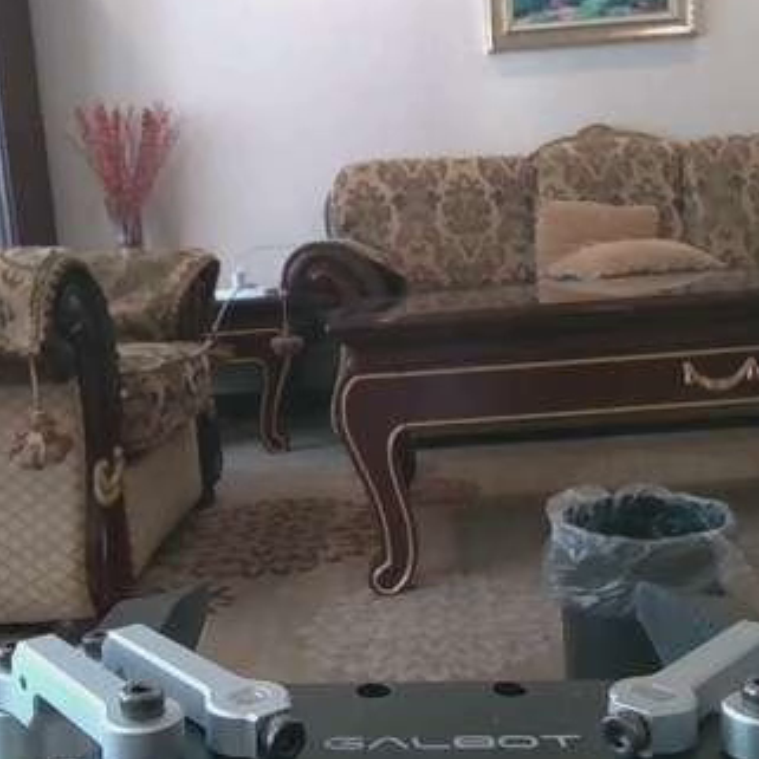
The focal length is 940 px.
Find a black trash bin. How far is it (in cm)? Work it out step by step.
Pixel: (682, 542)
Endpoints: (550, 584), (727, 578)
Size in the image = sqrt((727 - 550)**2 + (584 - 578)**2) = 177 px
Actual size ~ 21.1 cm
Distance from the camera = focal length * actual size / size in the image = 940 * 21.1 / 177 = 112.1 cm
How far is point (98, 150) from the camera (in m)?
3.546
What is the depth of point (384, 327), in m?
1.625
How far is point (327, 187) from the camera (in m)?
3.757
